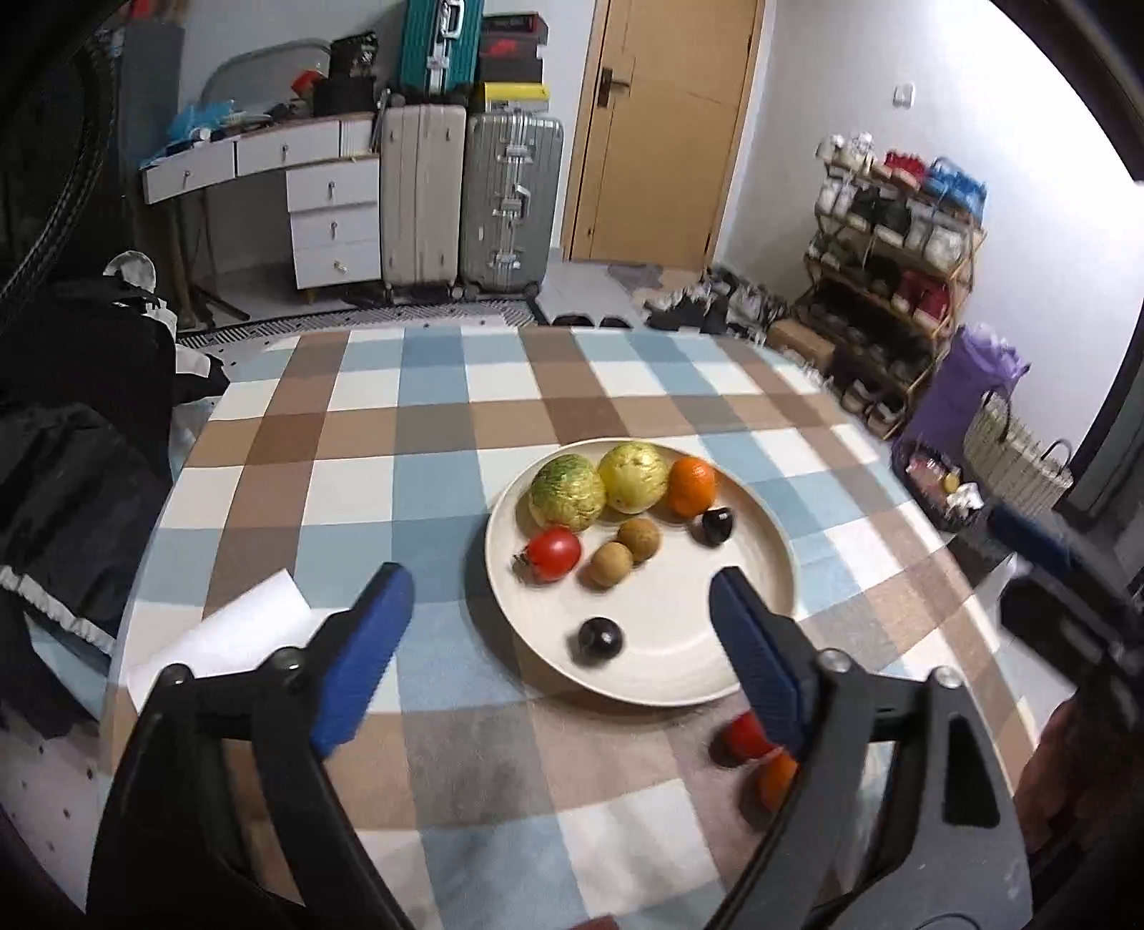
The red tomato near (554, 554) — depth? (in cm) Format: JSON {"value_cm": 23.7}
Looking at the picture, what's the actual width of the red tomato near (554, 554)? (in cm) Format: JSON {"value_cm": 3.1}
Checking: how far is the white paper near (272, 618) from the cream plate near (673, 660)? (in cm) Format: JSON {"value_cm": 21.0}
